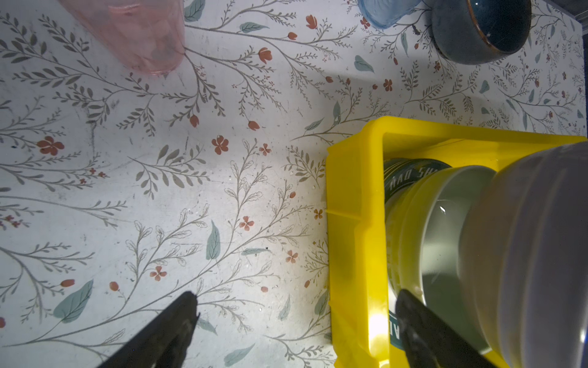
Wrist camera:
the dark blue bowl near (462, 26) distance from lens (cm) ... 26.6
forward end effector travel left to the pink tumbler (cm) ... 9.7
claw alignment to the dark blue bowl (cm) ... 22.1 to the right, 13.9 up
